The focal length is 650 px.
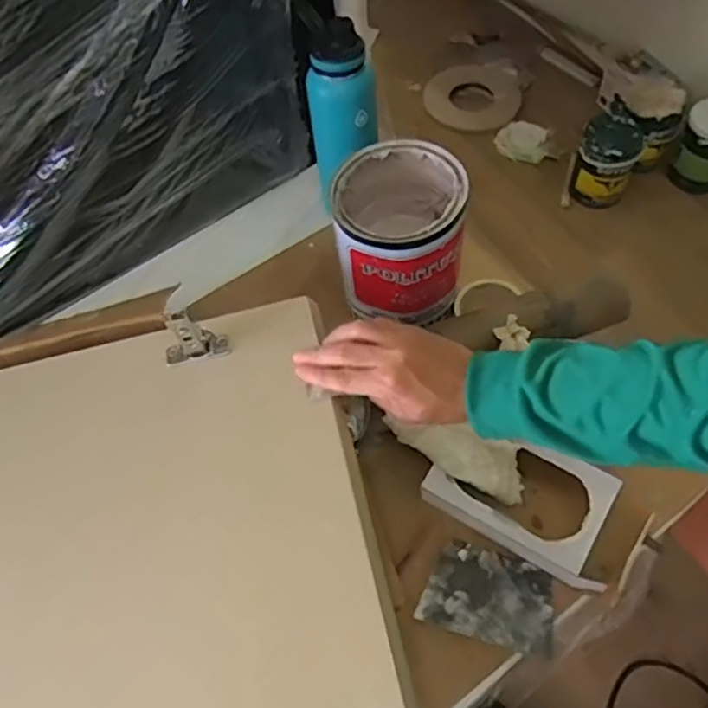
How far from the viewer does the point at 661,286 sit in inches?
74.14

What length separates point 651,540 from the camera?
0.72 metres

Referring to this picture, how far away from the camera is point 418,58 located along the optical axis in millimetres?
2448

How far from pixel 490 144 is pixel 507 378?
1803 millimetres

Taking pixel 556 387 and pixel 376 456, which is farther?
pixel 376 456

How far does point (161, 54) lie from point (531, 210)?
4.895ft

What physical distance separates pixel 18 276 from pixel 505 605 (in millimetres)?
732

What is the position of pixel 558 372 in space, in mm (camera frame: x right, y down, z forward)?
(163, 15, 518)

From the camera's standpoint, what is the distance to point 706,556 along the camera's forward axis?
1.01 m

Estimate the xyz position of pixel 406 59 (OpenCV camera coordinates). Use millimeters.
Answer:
(198, -1112, 2456)

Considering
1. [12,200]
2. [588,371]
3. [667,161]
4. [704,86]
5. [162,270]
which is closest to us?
[588,371]

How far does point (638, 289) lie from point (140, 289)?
1.44 meters

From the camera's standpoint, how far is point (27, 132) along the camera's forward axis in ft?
2.43

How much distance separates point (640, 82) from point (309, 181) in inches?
54.56

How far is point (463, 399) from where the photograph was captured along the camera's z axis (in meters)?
0.56

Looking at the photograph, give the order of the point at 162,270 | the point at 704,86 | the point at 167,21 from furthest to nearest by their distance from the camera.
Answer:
the point at 704,86
the point at 162,270
the point at 167,21

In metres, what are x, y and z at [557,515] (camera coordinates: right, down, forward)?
(0.231, 0.183, 0.739)

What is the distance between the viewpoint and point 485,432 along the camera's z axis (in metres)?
0.57

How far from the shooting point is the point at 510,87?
7.343ft

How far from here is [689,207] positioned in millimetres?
1882

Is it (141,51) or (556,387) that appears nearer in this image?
(556,387)

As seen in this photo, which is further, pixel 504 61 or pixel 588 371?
pixel 504 61

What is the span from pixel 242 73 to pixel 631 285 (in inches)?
55.53
